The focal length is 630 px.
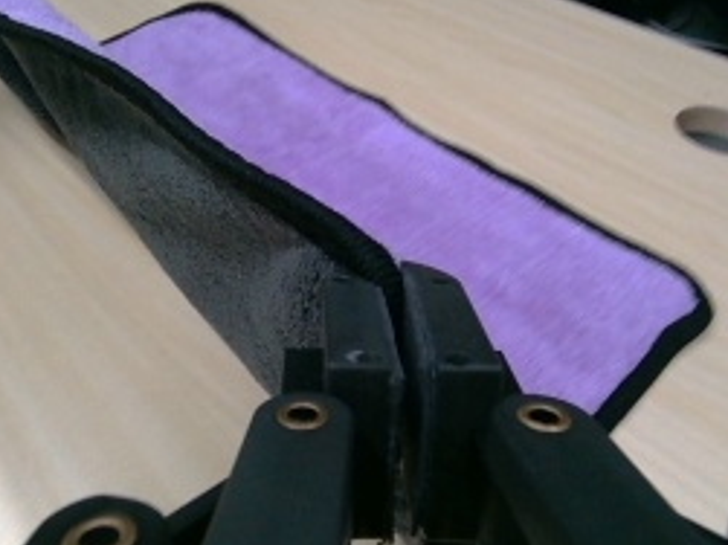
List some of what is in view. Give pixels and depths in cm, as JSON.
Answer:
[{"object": "cloth", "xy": [320, 163], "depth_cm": 33.8}]

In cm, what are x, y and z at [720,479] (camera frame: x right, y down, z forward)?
(12.3, 7.2, 22.6)

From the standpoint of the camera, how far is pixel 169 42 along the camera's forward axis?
42.1cm

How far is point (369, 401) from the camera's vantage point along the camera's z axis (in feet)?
0.250

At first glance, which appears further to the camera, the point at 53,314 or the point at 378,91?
the point at 378,91

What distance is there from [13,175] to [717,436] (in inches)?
13.68

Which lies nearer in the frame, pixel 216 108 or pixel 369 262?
pixel 369 262

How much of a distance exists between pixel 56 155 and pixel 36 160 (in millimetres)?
11

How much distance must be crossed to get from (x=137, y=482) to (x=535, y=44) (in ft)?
1.232

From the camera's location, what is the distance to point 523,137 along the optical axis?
36.3cm

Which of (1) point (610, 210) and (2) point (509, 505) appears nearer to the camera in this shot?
(2) point (509, 505)

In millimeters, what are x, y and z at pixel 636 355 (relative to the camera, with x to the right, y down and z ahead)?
(109, 33, 261)

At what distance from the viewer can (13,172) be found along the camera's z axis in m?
0.327

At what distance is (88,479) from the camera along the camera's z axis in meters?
0.214

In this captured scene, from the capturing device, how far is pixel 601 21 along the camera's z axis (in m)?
0.466

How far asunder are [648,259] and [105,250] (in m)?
0.252

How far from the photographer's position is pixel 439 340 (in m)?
0.082

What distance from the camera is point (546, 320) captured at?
272 mm
